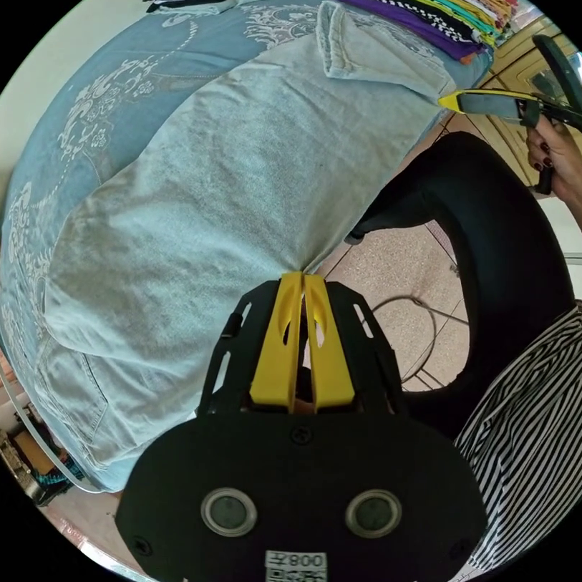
Input: What's the depth to point column 378, row 303? I need it in cm.
Output: 83.1 centimeters.
Input: Distance of point column 437, row 381 from the lens? I need it in cm.
Output: 93.8 centimeters.
Input: Tell me if point column 142, row 367 is nearer to the camera than 10 centimeters. (yes/no)
Output: No.
Input: Range to point column 368, row 187? I need it in cm.
Output: 21.4 centimeters.
Input: Find the depth of point column 293, row 177. I need it in cm.
Output: 20.1 centimeters.
Input: Tell me the distance from the camera to point column 189, row 128. I need it in cm.
Output: 18.3 centimeters.
Input: Find out if point column 222, row 272 is farther than 10 centimeters from the camera
(yes/no)
Output: Yes.
